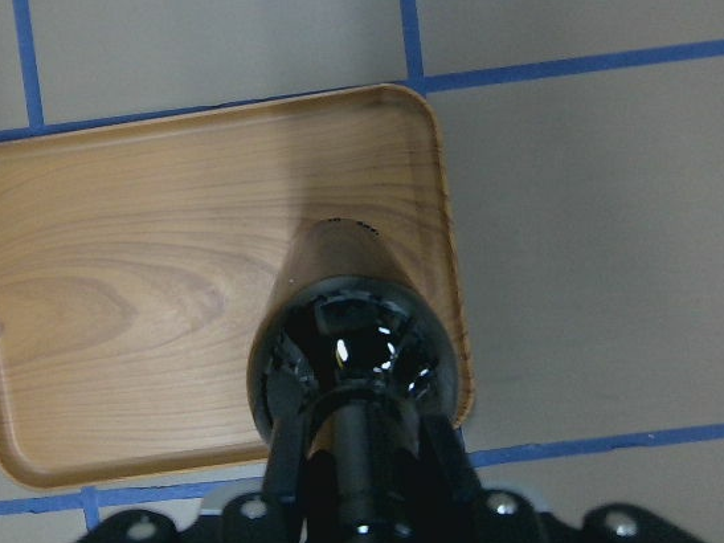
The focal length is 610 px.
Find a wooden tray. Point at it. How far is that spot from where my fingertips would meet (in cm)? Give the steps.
Where the fingertips would meet: pixel (360, 453), depth ≈ 16.0 cm
Wooden tray: pixel (122, 248), depth ≈ 39.2 cm
Ahead = object depth - fingertip depth = 39.2 - 16.0 = 23.2 cm
Right of the fingertips ≈ -13.5 cm
Down from the fingertips ≈ -4.7 cm
Distance = sqrt(ahead^2 + right^2 + down^2) = sqrt(23.2^2 + (-13.5)^2 + (-4.7)^2) = 27.3 cm
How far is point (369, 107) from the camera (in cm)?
38.2
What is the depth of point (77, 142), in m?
0.388
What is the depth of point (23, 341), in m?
0.396
